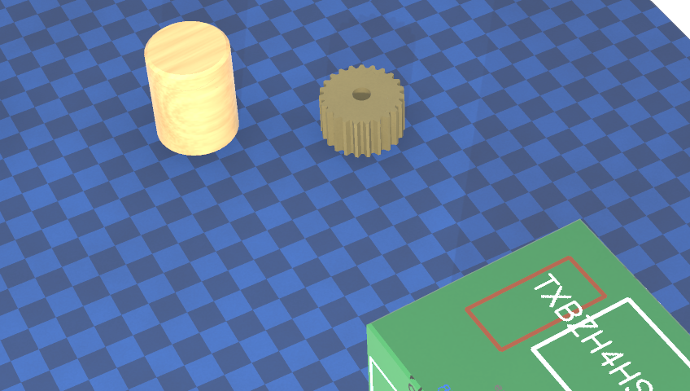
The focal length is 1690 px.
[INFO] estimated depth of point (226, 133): 71.5 centimetres.
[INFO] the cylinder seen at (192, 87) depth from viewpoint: 68.6 centimetres.
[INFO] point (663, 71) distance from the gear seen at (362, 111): 14.0 centimetres.
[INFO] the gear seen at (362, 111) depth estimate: 70.4 centimetres.
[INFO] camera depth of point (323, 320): 65.5 centimetres.
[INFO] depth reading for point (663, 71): 74.3 centimetres.
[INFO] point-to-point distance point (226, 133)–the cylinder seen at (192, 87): 3.5 centimetres.
